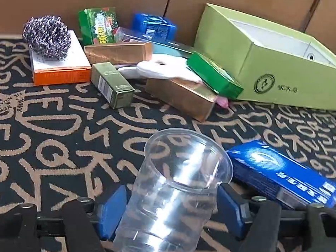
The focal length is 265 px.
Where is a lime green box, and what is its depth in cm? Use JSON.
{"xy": [275, 69], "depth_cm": 33.9}
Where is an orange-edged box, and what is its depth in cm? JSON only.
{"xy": [60, 65], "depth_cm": 26.9}
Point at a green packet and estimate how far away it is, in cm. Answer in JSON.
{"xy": [215, 76], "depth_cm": 29.3}
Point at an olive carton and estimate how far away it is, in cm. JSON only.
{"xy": [112, 84], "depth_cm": 26.2}
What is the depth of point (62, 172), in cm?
19.0
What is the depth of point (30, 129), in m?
0.21
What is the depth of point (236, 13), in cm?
43.3
